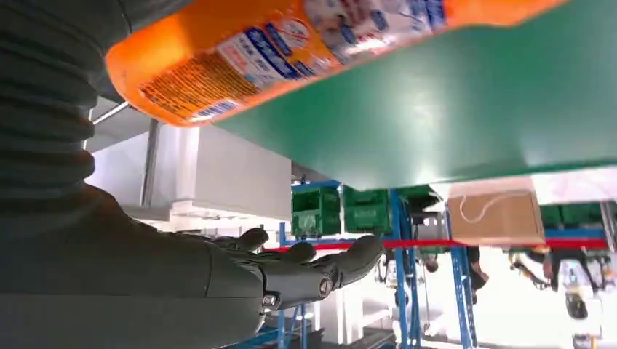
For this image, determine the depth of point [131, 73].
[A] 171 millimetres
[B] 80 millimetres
A

